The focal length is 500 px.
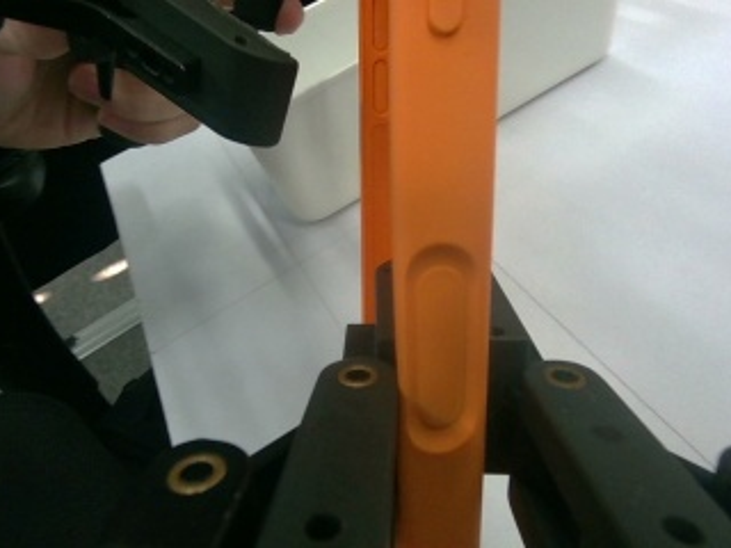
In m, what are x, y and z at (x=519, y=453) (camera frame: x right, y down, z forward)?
(0.024, 0.028, 0.077)

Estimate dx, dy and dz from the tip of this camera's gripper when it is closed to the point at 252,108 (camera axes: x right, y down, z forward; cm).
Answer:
(-4.6, -5.7, 3.4)

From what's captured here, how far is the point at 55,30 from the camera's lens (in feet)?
0.516

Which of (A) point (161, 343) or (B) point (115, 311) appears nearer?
(A) point (161, 343)

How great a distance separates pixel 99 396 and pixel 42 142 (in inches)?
14.27

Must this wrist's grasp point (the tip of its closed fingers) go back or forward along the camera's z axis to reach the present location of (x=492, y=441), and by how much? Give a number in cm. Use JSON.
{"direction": "back", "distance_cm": 3.3}

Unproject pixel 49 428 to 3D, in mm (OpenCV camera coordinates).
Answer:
(-181, 89, 288)

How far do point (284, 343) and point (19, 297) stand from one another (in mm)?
276

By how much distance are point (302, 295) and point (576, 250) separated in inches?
6.29

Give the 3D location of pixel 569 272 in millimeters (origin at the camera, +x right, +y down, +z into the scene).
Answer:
(108, -1, 258)

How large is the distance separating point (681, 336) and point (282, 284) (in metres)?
0.219

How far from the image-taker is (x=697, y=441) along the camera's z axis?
7.58 inches

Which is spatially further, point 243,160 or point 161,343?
point 243,160

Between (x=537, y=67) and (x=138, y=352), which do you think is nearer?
(x=537, y=67)

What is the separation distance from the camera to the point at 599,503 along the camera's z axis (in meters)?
0.050

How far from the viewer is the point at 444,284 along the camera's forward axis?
6.5cm

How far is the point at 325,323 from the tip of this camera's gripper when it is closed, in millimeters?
178

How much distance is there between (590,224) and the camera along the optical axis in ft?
0.892

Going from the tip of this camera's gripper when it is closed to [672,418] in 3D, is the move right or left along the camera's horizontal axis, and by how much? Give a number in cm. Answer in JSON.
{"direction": "right", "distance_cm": 11.5}

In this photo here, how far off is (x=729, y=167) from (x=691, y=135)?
0.033m

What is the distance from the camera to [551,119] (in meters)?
0.334

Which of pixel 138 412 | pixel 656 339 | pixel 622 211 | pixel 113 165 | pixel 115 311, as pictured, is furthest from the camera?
pixel 115 311

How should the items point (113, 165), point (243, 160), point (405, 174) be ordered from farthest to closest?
1. point (113, 165)
2. point (243, 160)
3. point (405, 174)

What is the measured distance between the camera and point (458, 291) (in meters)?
0.065

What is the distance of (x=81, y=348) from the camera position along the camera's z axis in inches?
52.11

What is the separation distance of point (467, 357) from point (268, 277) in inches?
10.43

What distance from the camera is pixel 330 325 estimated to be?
284mm
